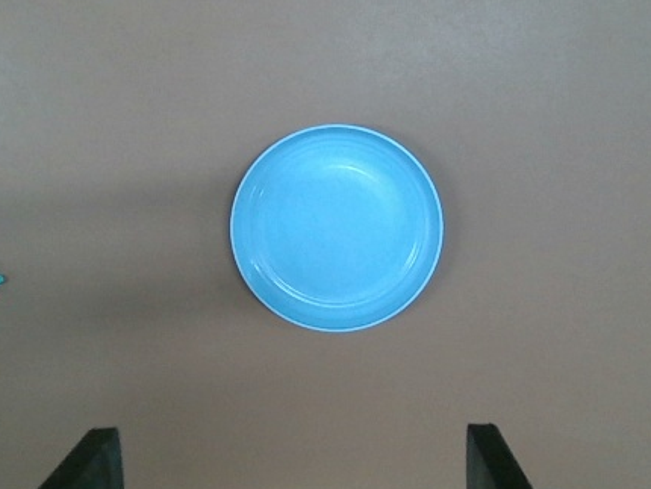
### Should you shift left or right to be lined up with the blue plate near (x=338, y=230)?
Right.

